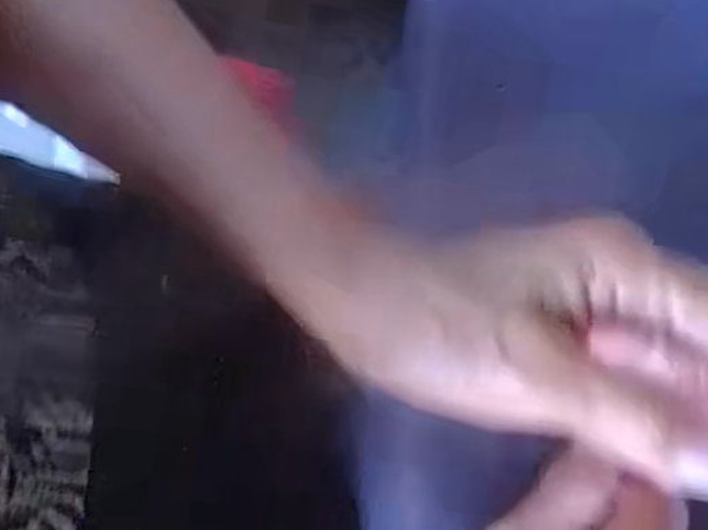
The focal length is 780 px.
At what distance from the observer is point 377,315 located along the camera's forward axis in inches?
8.49

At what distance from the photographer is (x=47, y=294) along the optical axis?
291 mm

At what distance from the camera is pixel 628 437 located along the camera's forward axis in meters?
0.192

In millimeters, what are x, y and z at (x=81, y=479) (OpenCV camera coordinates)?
(-93, 74, 263)

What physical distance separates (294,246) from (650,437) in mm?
110

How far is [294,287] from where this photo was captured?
0.230 metres

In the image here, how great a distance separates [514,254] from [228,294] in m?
0.170

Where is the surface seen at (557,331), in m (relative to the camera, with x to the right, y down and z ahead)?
(0.051, 0.017, 0.196)

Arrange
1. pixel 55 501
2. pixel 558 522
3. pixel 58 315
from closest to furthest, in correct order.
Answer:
1. pixel 558 522
2. pixel 55 501
3. pixel 58 315

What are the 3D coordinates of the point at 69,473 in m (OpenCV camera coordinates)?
(-0.097, 0.071, 0.261)

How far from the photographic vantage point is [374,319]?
8.51 inches

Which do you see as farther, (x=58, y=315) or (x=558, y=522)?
(x=58, y=315)

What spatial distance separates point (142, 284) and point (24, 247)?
2.15 inches

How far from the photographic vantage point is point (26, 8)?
0.857ft

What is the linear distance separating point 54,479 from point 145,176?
106 mm

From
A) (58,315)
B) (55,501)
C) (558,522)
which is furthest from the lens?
(58,315)

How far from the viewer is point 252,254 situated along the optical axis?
0.237 meters

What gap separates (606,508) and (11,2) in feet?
0.807

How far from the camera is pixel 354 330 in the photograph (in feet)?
0.728

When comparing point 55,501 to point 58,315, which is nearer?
point 55,501

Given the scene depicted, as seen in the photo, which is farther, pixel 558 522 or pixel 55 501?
pixel 55 501

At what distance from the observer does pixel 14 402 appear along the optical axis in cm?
25.6

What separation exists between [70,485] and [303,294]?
0.358ft
